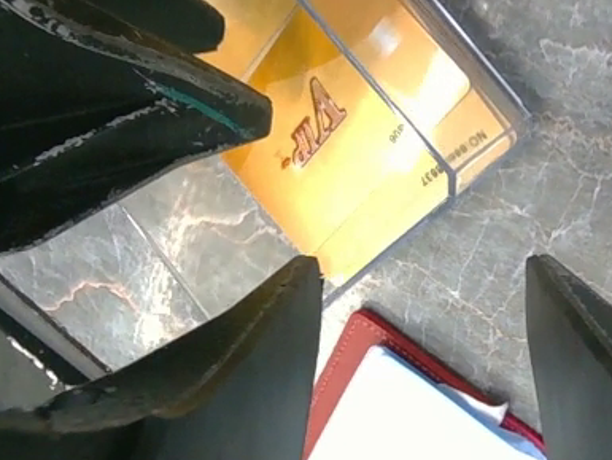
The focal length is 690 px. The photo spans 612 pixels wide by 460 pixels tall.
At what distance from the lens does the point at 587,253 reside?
0.198 metres

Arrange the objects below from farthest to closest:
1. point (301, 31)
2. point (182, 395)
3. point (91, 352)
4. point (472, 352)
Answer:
point (91, 352) → point (472, 352) → point (301, 31) → point (182, 395)

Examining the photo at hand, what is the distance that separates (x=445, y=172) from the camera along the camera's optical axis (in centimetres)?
19.6

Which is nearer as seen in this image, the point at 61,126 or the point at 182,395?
the point at 182,395

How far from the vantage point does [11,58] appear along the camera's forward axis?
150 mm

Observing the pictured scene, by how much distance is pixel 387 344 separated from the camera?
0.822ft

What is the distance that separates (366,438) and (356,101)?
0.133 m

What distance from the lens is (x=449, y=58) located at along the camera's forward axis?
18.4 centimetres

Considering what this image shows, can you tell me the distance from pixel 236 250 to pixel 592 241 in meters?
0.143

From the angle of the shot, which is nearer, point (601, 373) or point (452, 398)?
point (601, 373)

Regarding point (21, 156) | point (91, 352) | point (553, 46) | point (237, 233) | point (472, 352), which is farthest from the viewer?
point (91, 352)

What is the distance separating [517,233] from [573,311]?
0.111 m

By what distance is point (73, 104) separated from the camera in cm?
16.6

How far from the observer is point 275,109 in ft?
0.728

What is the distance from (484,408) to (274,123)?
0.120m

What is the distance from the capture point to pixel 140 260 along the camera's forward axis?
12.65 inches

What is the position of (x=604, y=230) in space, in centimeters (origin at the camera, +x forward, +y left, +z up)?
(19.2, -8.8, 0.0)

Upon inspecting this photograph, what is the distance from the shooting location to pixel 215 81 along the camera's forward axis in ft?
0.593

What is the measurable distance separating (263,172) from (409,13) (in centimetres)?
7.7

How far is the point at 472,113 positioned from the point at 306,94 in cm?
5.5

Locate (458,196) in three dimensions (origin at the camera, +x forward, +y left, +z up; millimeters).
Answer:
(216, -49, 11)

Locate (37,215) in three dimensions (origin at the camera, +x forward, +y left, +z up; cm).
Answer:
(17.6, 6.2, 0.4)

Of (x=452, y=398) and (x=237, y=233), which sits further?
(x=237, y=233)
